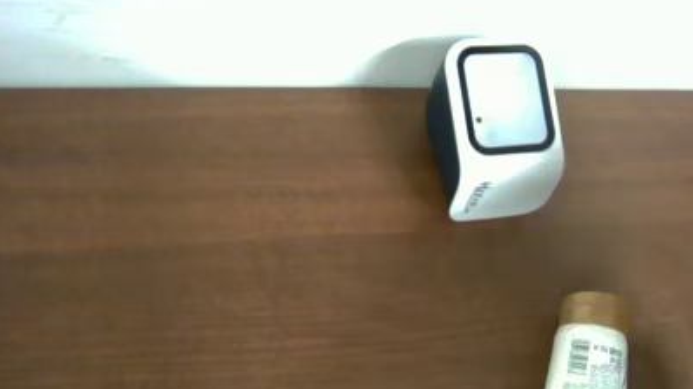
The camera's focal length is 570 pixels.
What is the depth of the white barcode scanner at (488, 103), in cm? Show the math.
Physical span ≈ 14.6 cm
Edges: (477, 39), (509, 215)
Span in pixels = sqrt((509 - 477)^2 + (215 - 39)^2) = 179 px
Distance = focal length * physical span / span in pixels = 570 * 14.6 / 179 = 46.5 cm
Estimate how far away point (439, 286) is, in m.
0.456
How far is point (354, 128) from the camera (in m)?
0.507
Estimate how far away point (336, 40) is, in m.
0.475
